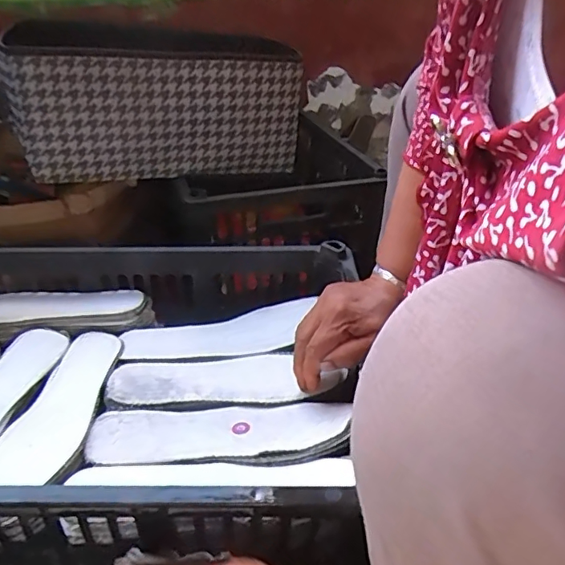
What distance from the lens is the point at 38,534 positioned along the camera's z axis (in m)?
0.377

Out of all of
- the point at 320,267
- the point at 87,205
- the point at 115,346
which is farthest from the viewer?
the point at 87,205

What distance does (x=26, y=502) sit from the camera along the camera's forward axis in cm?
31.6

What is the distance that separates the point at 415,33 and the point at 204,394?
1233 millimetres

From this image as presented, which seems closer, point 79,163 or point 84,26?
point 79,163

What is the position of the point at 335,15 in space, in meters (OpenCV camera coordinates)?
(0.129, -0.644, 1.226)

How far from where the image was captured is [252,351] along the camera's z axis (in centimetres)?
54.5

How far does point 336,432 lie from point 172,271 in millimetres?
298

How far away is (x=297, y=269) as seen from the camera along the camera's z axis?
612 mm

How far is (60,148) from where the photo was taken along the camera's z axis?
713mm

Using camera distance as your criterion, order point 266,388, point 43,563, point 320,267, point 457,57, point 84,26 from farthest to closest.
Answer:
point 84,26 > point 320,267 > point 266,388 > point 43,563 > point 457,57

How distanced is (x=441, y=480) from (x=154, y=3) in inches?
43.35

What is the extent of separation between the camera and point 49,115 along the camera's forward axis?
690mm

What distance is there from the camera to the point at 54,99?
2.239ft

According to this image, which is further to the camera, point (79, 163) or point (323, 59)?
point (323, 59)

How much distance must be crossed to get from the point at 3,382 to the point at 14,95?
1.320ft

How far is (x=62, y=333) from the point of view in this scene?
0.558 meters

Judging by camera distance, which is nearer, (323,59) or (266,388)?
(266,388)

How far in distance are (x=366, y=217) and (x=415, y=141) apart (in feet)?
1.381

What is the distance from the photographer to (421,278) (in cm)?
28.3

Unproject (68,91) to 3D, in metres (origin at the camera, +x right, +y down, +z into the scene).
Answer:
(-0.287, -0.255, 0.680)

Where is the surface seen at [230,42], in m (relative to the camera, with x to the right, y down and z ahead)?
(-0.109, -0.505, 1.065)

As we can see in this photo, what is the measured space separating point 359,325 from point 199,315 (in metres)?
0.270
